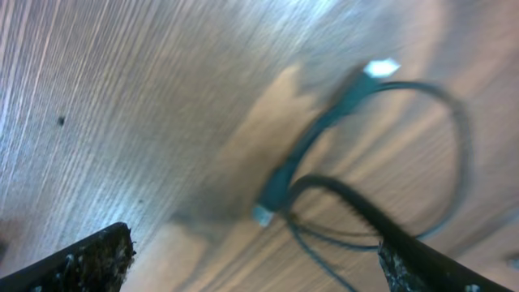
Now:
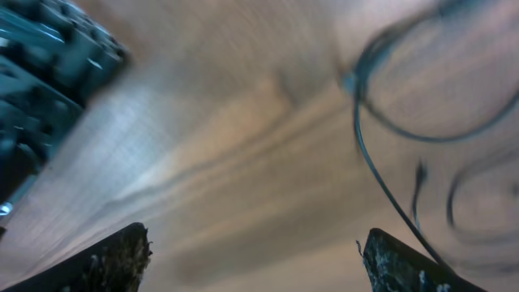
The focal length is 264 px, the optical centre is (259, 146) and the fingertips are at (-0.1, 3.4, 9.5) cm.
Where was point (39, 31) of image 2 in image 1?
out of view
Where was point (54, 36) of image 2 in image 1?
out of view
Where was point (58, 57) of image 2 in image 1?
out of view
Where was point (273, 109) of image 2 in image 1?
[193, 250]
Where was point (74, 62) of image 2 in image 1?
out of view
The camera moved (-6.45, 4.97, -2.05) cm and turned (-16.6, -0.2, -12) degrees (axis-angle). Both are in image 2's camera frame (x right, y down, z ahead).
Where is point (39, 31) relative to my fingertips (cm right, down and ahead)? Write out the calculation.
Same point in image 1: out of view, so can't triangulate
Estimated depth ~ 16.4 cm
Right of the camera ~ -13.9 cm
Down from the camera ~ -7.3 cm
From the fingertips = (right, down, depth) - fingertips = (-13.9, -7.3, 16.4) - (-0.1, 3.4, 9.5) = (-13.8, -10.7, 6.9) cm
Between the fingers? no
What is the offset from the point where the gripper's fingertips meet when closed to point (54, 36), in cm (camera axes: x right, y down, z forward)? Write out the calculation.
Same point in image 1: out of view, so can't triangulate
Estimated depth ~ 16.8 cm
Right of the camera ~ -13.2 cm
Down from the camera ~ -7.2 cm
From the fingertips = (right, down, depth) - fingertips = (-13.2, -7.2, 16.8) - (-0.1, 3.4, 9.5) = (-13.1, -10.6, 7.3) cm
Between the fingers? no
